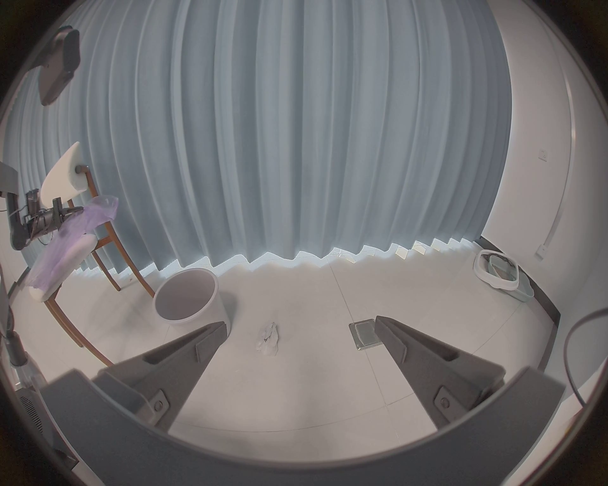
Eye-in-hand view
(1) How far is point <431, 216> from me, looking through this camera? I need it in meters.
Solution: Approx. 0.874 m.
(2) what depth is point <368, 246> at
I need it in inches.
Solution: Approx. 39.5 in.
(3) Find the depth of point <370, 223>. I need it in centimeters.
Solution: Approx. 85.6 cm.
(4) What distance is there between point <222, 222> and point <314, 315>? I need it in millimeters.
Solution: Approx. 622 mm.
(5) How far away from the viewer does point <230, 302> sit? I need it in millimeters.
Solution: Approx. 687 mm.
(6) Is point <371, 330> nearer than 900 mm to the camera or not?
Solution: Yes.
